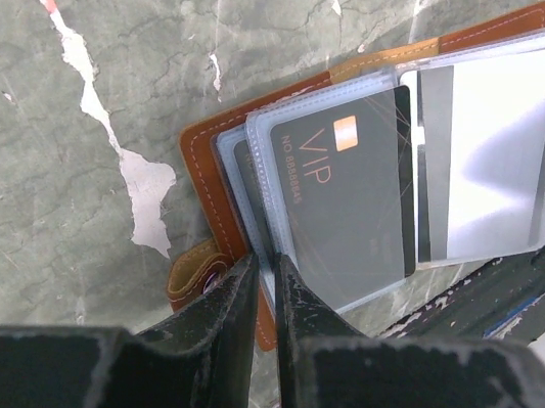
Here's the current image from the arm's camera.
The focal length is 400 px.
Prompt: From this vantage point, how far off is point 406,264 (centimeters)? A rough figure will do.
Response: approximately 17cm

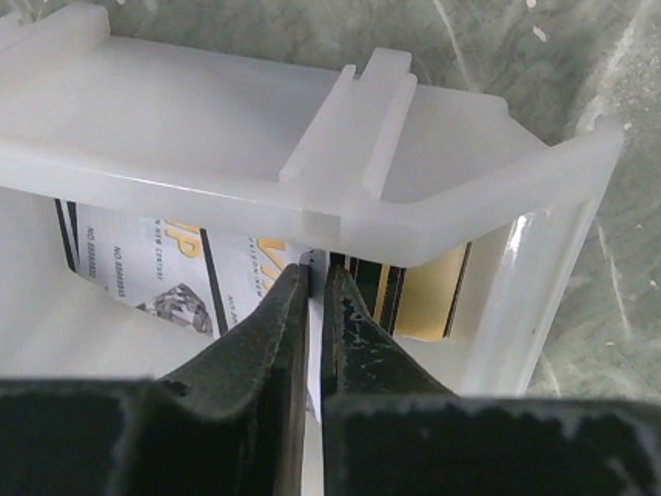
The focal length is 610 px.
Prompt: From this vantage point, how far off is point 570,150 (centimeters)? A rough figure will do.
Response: approximately 12cm

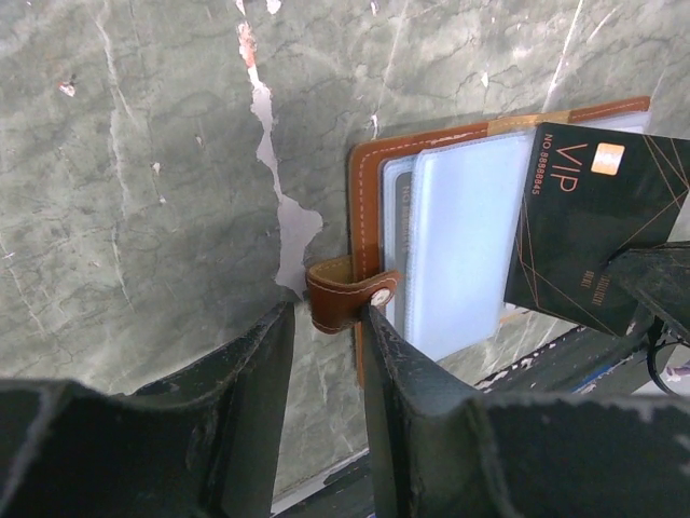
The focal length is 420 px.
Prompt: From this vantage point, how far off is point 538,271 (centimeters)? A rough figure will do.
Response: approximately 19cm

